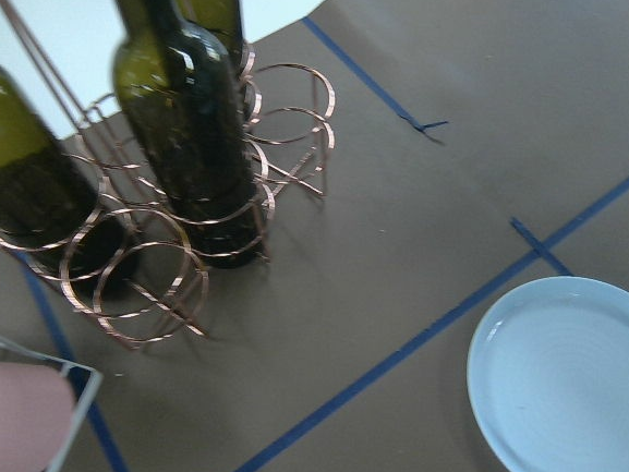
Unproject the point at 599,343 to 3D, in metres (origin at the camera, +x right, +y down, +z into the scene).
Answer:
(0.240, 0.091, 0.425)

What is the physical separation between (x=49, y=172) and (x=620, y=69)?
0.589 metres

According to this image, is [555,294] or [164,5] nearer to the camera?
[164,5]

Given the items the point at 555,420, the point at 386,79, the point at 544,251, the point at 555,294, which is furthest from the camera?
the point at 386,79

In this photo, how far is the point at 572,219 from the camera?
0.483 metres

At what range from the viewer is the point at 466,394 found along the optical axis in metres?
0.414

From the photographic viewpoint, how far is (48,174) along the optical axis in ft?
1.156

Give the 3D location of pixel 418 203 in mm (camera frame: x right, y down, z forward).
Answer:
(101, -32, 496)

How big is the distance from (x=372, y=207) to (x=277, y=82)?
0.191 meters

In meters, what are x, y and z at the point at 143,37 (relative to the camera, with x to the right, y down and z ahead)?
(-0.095, -0.110, 0.281)

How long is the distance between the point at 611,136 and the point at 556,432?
31.2 centimetres

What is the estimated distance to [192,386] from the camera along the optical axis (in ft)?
1.382

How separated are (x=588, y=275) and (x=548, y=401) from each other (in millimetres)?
125

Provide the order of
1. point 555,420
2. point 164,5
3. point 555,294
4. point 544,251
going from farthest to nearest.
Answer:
point 544,251, point 555,294, point 555,420, point 164,5

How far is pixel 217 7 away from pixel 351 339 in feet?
0.967

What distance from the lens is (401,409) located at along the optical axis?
40.9 centimetres

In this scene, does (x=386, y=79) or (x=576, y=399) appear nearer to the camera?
(x=576, y=399)

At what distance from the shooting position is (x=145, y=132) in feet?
1.055

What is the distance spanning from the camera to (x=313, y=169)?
1.695 feet

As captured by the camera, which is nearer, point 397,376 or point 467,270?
point 397,376

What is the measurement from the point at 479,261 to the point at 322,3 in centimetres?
37.8

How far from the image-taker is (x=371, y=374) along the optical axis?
423 mm

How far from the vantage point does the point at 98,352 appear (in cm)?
43.6
